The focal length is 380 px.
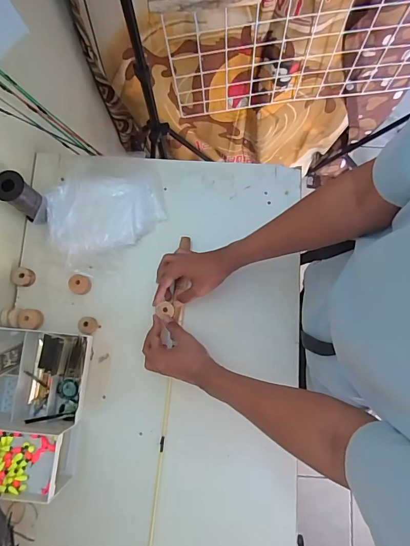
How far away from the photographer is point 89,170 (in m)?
0.691

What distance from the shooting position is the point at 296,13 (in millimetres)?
726

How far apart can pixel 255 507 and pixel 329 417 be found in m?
0.328

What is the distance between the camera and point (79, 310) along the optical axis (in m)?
0.656

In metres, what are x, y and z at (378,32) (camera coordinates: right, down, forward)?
(0.359, -0.496, 0.780)

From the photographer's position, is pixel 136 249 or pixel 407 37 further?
pixel 407 37

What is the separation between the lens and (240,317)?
645 millimetres

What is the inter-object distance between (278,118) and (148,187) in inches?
21.52

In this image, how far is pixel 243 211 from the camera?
2.266 ft

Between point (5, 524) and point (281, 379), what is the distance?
43.2 cm

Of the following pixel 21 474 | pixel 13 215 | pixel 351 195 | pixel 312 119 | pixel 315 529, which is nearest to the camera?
pixel 351 195

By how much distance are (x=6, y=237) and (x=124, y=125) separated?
26.93 inches

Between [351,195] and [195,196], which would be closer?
[351,195]

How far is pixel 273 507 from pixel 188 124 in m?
1.006

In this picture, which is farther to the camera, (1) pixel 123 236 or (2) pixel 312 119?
(2) pixel 312 119

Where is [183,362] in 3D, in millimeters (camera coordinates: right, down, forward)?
(-33, 135, 571)

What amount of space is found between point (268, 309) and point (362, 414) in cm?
29.3

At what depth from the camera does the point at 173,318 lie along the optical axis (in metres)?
0.628

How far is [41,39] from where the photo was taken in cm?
83.9

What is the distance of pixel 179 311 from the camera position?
2.080 ft

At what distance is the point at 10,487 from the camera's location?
1.722 feet

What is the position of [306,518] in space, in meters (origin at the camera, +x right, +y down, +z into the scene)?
(0.371, 0.900, 1.387)

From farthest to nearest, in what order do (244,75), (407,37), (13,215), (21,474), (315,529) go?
(315,529) → (244,75) → (407,37) → (13,215) → (21,474)
